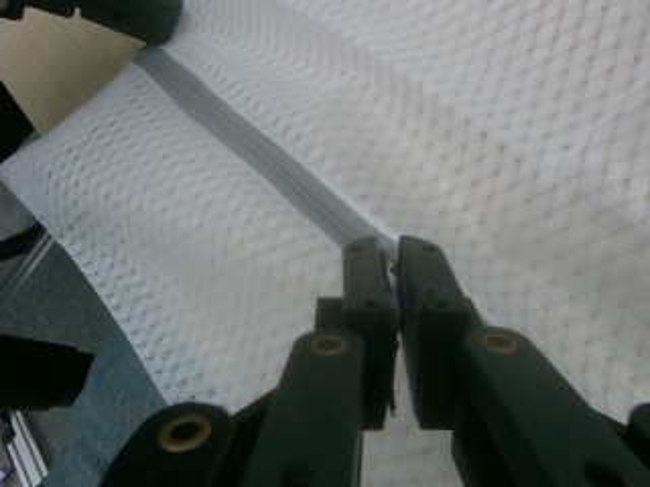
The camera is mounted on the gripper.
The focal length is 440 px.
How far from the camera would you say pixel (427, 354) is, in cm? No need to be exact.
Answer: I'd estimate 8 centimetres.
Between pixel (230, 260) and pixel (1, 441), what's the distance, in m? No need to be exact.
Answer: I get 1.32 metres.
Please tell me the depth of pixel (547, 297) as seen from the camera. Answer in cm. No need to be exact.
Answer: Maybe 12 centimetres.
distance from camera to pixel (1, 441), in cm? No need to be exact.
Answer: 114 centimetres, roughly.
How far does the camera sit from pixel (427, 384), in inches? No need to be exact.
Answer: Roughly 3 inches.
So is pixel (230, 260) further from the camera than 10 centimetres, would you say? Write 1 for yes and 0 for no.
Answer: 1
